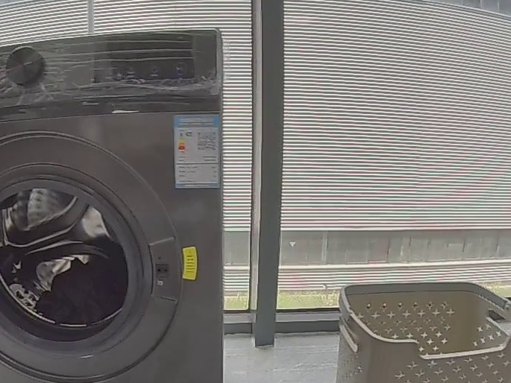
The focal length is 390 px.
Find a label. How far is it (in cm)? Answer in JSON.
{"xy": [194, 130], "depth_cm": 55.2}
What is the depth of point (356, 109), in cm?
113.3
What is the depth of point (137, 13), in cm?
109.7
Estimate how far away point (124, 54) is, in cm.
52.2
